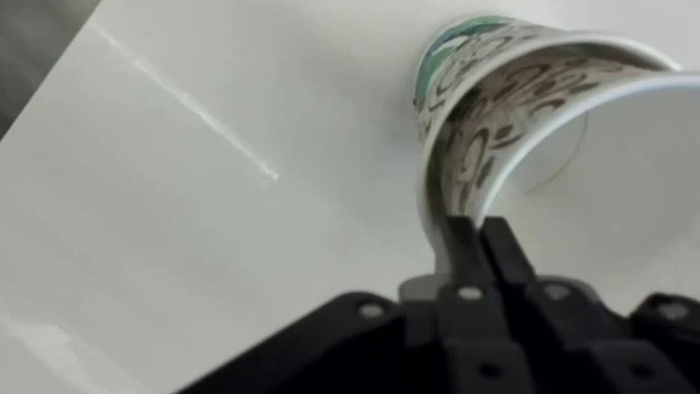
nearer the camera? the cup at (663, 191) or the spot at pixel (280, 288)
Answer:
the cup at (663, 191)
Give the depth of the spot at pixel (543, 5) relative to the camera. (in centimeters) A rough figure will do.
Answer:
30 centimeters
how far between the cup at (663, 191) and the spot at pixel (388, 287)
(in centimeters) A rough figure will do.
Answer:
16 centimeters
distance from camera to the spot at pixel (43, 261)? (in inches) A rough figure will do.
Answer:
14 inches
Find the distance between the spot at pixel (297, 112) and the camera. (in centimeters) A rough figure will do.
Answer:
32 centimeters
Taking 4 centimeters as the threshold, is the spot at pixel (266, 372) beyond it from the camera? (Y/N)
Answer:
Y
